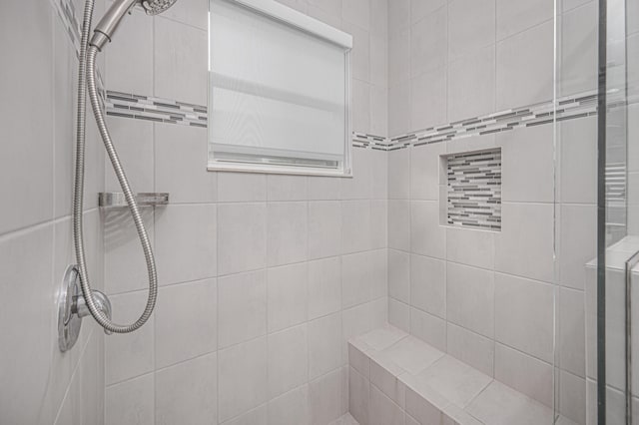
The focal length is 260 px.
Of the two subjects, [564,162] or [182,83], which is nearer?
[564,162]

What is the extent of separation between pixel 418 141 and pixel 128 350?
5.57 ft

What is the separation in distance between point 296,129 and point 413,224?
0.89m

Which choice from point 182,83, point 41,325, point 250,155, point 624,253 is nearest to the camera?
point 41,325

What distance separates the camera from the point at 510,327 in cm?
119

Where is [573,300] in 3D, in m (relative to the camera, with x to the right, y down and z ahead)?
(0.64, 0.22, 0.66)

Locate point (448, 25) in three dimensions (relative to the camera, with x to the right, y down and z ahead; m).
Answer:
(0.69, -1.00, 1.41)

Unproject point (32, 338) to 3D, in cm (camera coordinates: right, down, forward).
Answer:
(-35, 15, 32)

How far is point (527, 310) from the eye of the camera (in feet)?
3.72

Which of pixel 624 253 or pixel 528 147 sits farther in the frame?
pixel 528 147

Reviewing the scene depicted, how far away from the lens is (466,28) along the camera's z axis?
133 cm

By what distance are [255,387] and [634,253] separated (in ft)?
4.61

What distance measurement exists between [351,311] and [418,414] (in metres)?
0.57

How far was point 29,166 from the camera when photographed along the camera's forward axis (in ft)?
1.07

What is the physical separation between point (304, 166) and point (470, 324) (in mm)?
1189

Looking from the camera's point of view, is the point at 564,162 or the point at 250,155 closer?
the point at 564,162

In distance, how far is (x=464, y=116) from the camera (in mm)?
1350

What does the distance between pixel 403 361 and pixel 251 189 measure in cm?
118

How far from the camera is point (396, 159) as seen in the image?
170cm

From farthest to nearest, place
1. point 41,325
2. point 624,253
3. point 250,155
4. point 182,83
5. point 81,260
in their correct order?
1. point 250,155
2. point 182,83
3. point 624,253
4. point 81,260
5. point 41,325

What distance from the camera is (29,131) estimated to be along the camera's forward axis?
33 centimetres

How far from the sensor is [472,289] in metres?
1.32

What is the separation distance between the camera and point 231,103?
4.00 feet
